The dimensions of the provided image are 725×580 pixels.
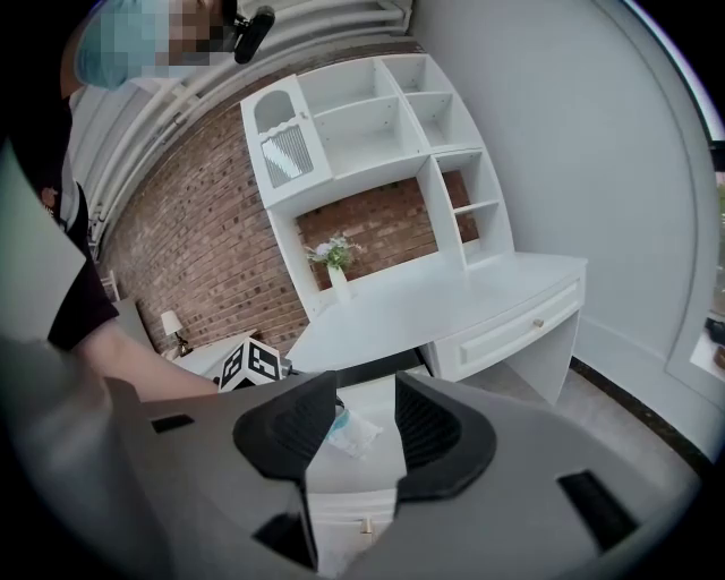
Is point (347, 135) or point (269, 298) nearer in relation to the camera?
point (347, 135)

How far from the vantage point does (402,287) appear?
2.561ft

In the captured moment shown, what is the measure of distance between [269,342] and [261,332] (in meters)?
0.092

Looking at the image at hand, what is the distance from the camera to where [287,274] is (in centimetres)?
101.1

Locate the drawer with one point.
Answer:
[360,488]

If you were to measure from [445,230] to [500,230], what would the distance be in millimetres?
293

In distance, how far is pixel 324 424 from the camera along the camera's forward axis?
85 mm

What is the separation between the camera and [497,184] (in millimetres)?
610

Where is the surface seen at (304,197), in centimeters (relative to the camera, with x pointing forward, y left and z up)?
(67.2, 25.9, 37.9)

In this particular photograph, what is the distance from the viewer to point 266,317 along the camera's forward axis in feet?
3.484

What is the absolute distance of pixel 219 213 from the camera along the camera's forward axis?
917 mm

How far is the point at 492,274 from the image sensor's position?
1.795 feet

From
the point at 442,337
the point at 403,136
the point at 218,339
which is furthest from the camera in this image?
the point at 218,339

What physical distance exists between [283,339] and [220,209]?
1.012 meters

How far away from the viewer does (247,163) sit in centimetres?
86.1

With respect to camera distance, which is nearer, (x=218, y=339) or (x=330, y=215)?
(x=330, y=215)

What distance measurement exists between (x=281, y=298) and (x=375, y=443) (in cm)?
95.5

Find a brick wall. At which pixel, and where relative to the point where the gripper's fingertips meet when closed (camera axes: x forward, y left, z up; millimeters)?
(374, 221), offset (843, -67, 420)

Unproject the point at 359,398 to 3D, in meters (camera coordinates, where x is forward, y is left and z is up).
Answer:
(0.440, 0.012, -0.325)

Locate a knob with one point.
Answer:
(536, 323)
